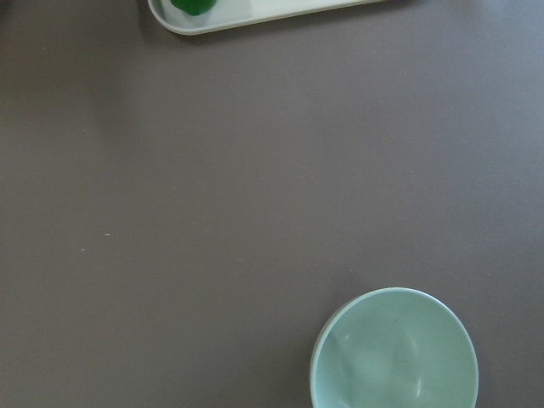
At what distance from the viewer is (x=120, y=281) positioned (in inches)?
12.83

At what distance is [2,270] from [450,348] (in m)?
0.370

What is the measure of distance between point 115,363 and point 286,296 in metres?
0.150

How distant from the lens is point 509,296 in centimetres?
38.1

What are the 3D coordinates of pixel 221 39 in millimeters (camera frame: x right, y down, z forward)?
(-47, -155, 368)

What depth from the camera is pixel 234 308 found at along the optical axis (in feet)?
1.109

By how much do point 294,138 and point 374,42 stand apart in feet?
0.433

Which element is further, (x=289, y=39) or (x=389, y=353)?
(x=289, y=39)

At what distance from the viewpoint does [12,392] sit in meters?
0.302

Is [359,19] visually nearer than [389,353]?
No

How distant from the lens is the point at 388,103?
38.8 centimetres

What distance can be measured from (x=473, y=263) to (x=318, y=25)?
27.5cm

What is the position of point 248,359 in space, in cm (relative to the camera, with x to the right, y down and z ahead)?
(-2.0, 13.0, 33.4)

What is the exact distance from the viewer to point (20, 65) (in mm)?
336

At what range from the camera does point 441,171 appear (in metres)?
0.387

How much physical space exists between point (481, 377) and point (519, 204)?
0.567 feet

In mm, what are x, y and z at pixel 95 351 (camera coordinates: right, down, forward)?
(-141, 116, 316)

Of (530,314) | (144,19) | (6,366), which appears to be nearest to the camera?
(6,366)

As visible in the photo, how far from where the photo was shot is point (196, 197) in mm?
345

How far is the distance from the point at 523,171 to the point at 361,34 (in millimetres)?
215

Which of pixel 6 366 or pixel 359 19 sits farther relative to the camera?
pixel 359 19

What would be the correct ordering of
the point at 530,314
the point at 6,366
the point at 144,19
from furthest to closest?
the point at 530,314, the point at 144,19, the point at 6,366

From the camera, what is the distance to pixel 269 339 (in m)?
0.339
